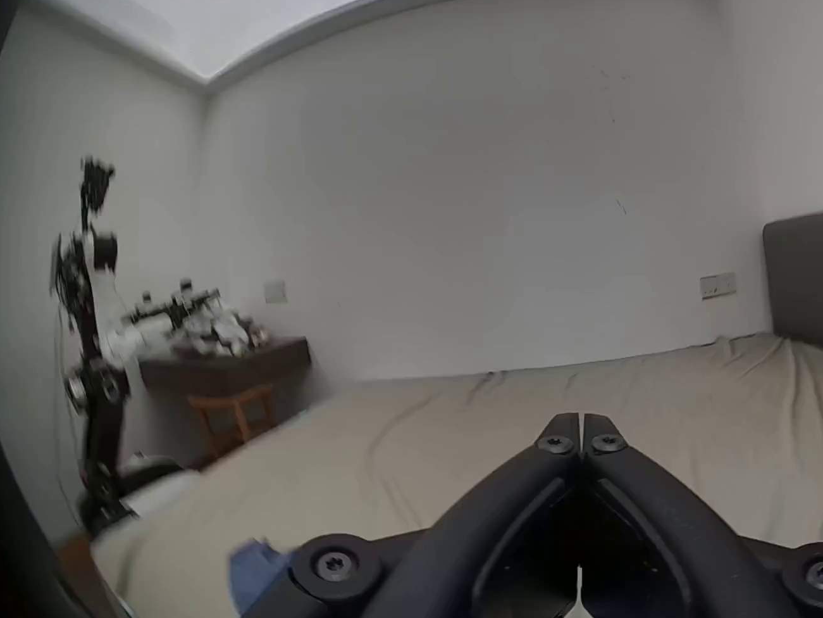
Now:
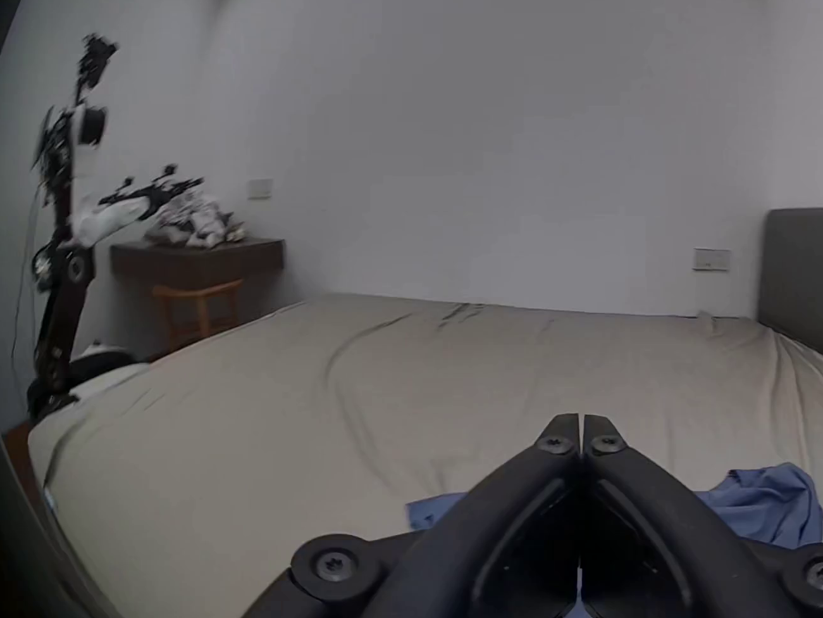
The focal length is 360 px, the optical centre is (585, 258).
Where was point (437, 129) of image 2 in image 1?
[433, 212]
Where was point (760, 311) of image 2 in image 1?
[775, 323]
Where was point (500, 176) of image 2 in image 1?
[500, 247]
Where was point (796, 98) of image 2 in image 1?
[766, 109]
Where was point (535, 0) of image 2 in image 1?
[500, 71]
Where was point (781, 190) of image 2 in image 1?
[771, 201]
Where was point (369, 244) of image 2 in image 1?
[389, 330]
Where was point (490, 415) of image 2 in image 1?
hidden
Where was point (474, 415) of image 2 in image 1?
hidden
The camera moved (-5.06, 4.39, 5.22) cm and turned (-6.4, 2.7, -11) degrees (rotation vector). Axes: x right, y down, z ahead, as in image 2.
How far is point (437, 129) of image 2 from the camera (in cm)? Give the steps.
Match in image 1: (433, 212)
Lens distortion: too large to triangulate
Depth by eye: about 134.1 cm
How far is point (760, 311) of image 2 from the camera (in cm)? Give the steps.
Match in image 1: (775, 323)
Lens distortion: too large to triangulate
Depth by eye: about 148.7 cm
